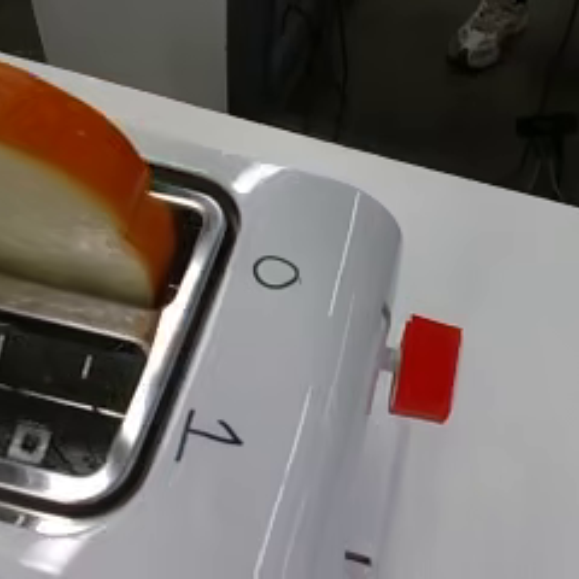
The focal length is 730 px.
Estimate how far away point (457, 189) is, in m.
0.533
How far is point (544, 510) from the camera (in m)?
0.418
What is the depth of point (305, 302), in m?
0.203
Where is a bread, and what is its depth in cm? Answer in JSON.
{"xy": [85, 213], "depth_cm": 19.0}
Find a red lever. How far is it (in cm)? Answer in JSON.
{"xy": [423, 384], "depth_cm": 23.8}
